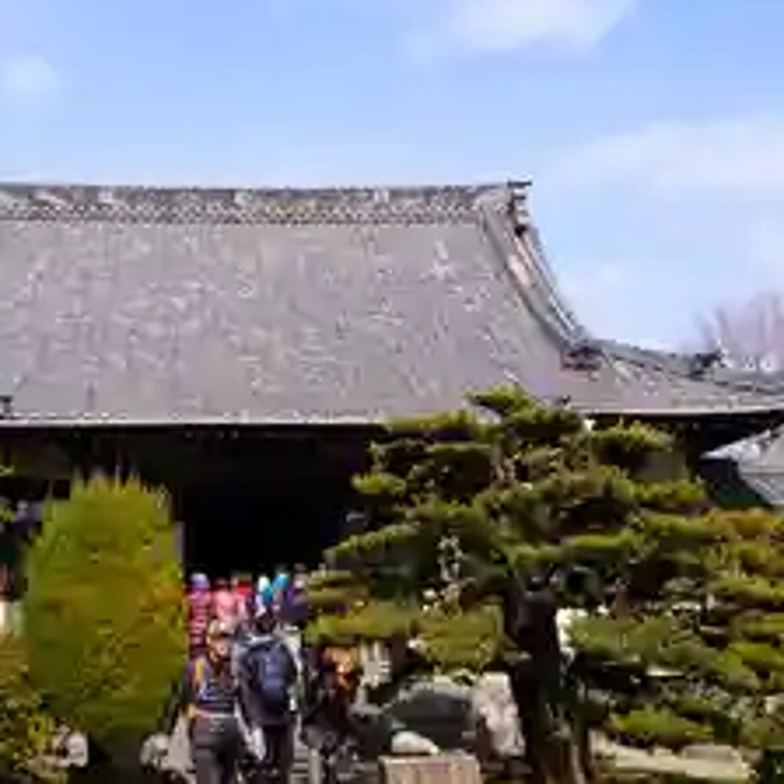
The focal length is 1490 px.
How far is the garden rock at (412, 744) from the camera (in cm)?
1013.3
